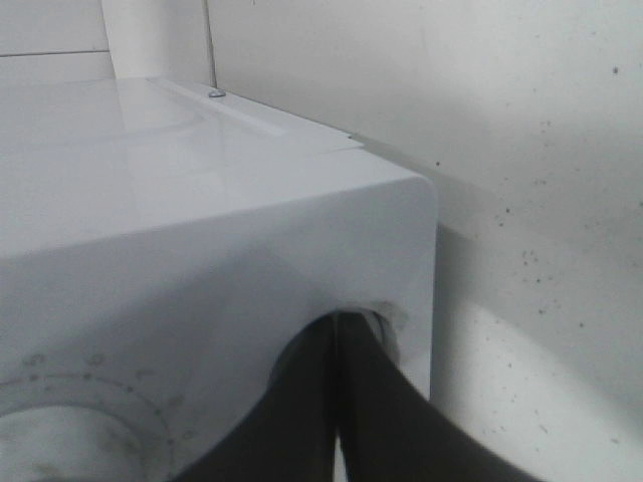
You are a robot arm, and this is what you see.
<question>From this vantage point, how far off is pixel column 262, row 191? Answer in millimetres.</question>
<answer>approx. 108 mm</answer>
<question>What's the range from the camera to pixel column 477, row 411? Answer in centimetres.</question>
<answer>approx. 14.3 cm</answer>
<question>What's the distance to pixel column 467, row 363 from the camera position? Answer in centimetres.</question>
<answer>approx. 14.4 cm</answer>
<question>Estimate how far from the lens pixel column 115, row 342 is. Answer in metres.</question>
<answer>approx. 0.090 m</answer>
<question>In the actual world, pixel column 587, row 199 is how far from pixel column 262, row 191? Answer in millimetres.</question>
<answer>approx. 67 mm</answer>
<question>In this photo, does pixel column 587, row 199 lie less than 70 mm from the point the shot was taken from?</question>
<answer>no</answer>
